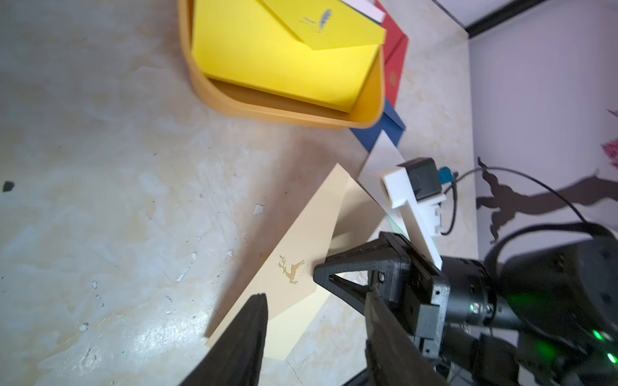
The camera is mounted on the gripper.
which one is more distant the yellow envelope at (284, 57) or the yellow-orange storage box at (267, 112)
The yellow envelope
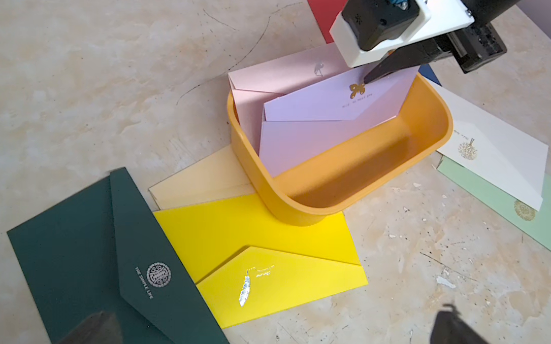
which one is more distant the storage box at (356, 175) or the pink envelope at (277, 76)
The storage box
